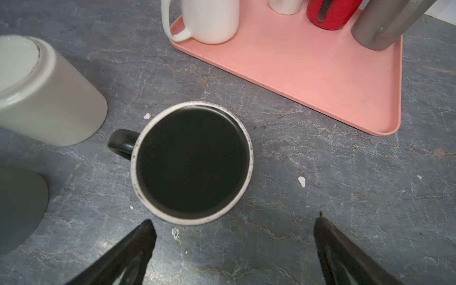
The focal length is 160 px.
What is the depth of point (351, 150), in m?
0.223
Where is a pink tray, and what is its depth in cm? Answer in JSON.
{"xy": [311, 63], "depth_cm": 27.6}
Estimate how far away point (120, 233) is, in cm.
16.9
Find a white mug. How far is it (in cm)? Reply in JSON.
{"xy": [209, 17], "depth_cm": 23.3}
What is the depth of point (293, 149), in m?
0.218
